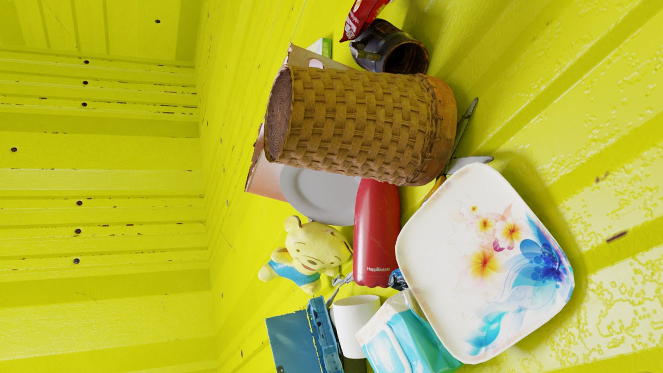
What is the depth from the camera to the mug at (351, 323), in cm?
81.6
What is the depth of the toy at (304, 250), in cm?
95.6
